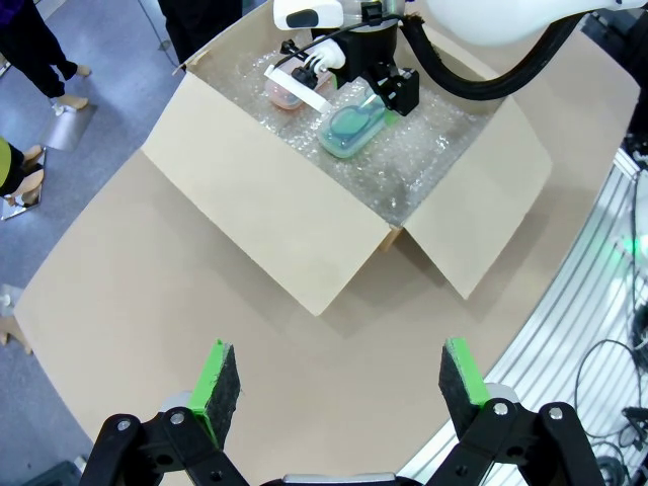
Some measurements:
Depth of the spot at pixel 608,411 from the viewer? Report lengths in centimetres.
Roughly 52.9 centimetres.
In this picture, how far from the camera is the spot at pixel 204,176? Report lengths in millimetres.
I'd say 429 millimetres.
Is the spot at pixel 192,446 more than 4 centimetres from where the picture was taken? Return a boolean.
true
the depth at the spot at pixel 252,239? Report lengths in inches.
16.3 inches, roughly.
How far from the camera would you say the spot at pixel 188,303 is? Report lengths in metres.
I'd say 0.462 metres.
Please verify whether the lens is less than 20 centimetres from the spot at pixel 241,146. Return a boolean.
false
